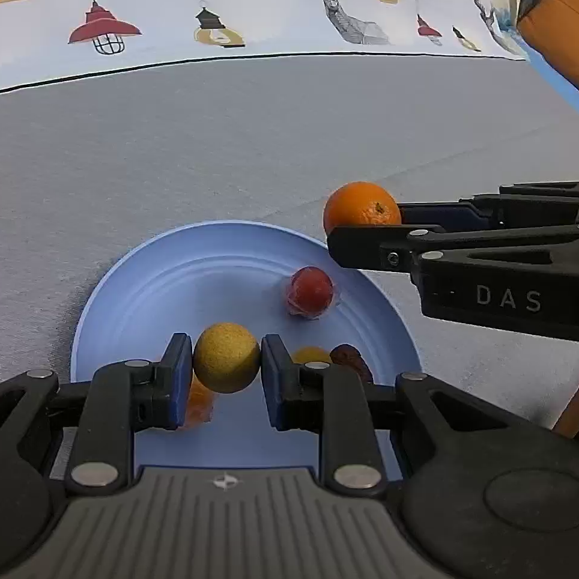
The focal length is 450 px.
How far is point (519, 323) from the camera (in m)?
0.104
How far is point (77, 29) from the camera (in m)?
0.413
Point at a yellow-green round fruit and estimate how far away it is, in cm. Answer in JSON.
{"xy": [227, 351], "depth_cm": 13.6}
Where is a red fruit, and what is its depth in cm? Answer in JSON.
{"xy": [310, 291], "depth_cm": 26.3}
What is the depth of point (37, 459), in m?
0.072
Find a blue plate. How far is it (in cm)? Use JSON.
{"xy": [190, 278], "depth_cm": 26.9}
